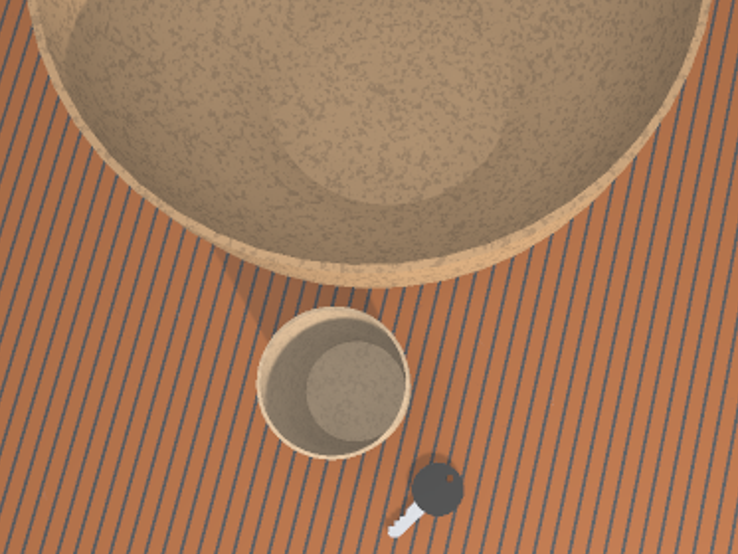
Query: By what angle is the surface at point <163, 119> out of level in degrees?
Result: 61
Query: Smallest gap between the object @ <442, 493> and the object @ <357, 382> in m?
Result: 0.025
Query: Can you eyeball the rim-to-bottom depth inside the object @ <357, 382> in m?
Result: 0.090
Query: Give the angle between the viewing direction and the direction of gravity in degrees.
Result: 12
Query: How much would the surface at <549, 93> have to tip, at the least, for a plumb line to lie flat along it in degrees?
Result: 48
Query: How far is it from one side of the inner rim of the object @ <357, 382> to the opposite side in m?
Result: 0.057
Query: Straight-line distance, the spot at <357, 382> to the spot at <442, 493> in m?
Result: 0.070
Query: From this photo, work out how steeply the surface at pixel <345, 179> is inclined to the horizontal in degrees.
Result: 0
